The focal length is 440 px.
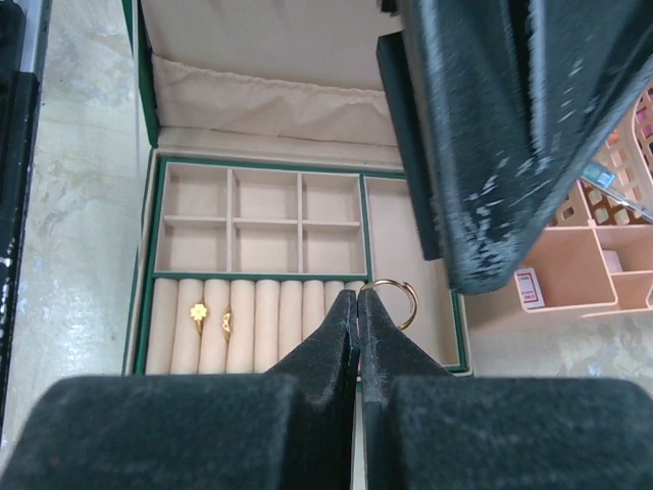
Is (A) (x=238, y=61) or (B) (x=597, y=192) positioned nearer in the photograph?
(A) (x=238, y=61)

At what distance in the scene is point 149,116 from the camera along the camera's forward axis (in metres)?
0.313

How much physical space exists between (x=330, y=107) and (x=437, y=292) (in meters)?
0.160

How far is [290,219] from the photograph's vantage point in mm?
329

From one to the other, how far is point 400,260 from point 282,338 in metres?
0.112

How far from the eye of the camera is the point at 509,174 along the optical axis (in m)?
0.092

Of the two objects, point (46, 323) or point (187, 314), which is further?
point (46, 323)

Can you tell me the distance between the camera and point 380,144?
1.177 ft

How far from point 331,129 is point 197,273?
14.4 cm

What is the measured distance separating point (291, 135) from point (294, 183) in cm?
3.6

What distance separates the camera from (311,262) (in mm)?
330

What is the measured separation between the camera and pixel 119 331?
1.087ft

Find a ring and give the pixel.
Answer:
(394, 301)

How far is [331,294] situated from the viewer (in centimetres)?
30.9

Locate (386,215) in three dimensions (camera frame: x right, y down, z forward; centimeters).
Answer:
(4.9, -2.3, 35.7)

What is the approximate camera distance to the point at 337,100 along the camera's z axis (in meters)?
0.320

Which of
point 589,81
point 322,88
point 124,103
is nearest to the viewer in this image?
point 589,81

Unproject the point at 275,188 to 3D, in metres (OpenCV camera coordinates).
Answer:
(-0.038, -0.043, 0.345)
